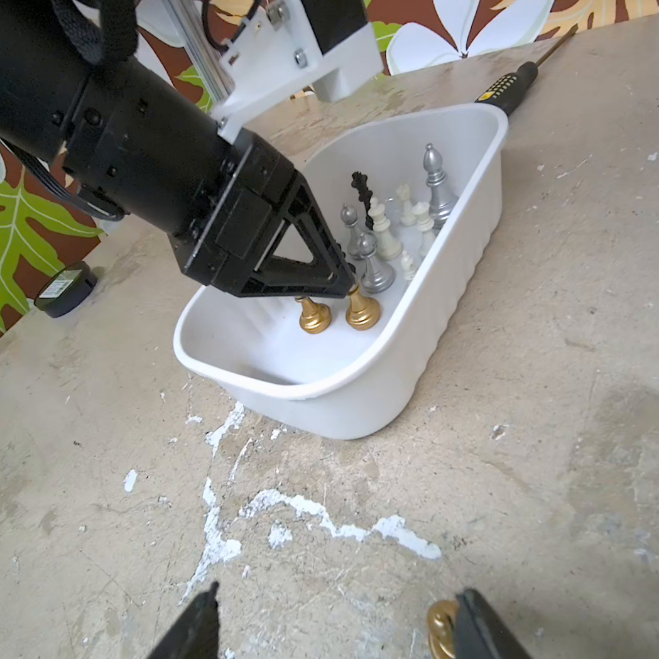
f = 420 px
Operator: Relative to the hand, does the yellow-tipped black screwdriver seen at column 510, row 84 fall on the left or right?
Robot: To bring the tool in line with the yellow-tipped black screwdriver seen at column 510, row 84, nudge it right.
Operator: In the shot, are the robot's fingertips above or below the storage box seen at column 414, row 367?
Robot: In the shot, the robot's fingertips are below the storage box seen at column 414, row 367.
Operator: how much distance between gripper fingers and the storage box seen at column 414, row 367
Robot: The gap from the gripper tips to the storage box seen at column 414, row 367 is around 15.7 centimeters.
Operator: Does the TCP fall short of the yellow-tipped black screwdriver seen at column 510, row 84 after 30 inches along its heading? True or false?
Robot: False.
